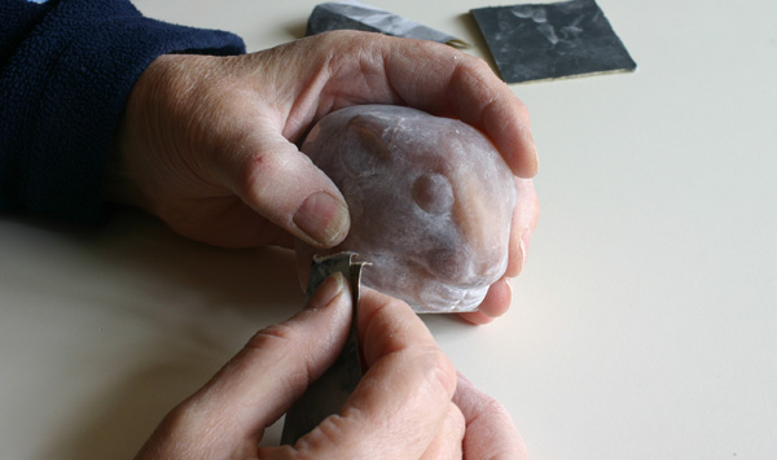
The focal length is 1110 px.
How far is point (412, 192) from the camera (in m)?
0.402
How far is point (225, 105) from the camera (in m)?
0.426
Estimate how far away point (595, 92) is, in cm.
58.9
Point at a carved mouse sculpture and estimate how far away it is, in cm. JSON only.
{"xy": [418, 204], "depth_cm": 40.1}
